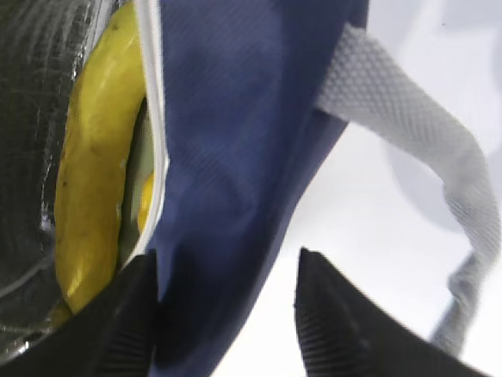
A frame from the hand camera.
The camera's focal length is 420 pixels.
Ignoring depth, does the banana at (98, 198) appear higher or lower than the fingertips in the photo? higher
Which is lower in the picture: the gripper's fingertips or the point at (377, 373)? the point at (377, 373)
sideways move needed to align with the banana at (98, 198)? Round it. left: 7 cm
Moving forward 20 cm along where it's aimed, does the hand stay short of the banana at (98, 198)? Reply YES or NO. NO
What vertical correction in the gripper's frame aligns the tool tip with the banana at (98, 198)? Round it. down: 3 cm
